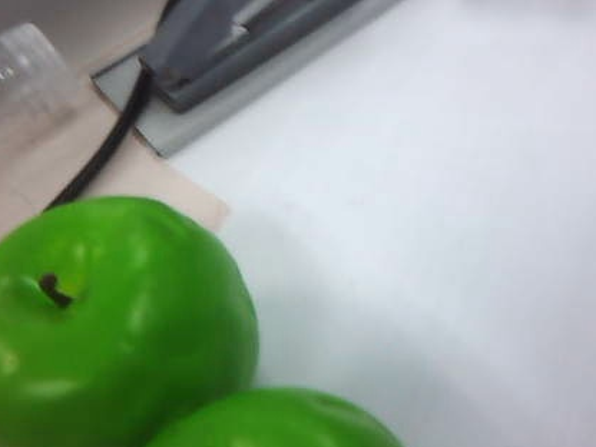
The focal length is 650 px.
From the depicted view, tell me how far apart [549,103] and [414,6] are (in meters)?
0.100

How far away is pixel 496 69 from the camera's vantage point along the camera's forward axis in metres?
0.273

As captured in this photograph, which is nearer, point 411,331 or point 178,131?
point 411,331

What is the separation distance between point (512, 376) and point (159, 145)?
0.608ft

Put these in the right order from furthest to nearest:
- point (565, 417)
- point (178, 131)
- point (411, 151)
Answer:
point (178, 131)
point (411, 151)
point (565, 417)

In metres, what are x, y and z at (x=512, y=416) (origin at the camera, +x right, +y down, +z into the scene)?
(0.059, 0.053, 0.180)

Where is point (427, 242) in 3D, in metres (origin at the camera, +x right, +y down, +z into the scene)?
(0.045, 0.007, 0.226)

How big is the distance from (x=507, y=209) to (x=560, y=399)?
0.070 metres

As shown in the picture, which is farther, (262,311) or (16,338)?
(262,311)

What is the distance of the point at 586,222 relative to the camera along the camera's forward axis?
0.697 feet

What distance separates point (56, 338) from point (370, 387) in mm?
93

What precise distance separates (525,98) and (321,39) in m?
0.109

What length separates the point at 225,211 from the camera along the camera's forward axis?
265 mm

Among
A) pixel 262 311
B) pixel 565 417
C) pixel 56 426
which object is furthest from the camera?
pixel 262 311

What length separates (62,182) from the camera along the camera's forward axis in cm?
30.8

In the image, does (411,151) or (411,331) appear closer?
(411,331)

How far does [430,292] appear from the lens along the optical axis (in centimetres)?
21.3

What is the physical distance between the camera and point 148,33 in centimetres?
36.7

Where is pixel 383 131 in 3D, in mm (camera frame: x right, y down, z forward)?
(36, -39, 269)

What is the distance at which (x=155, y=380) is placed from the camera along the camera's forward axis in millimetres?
151

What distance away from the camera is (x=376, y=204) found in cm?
24.4

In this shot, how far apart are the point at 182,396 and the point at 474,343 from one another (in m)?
0.091

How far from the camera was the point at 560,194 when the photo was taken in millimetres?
223
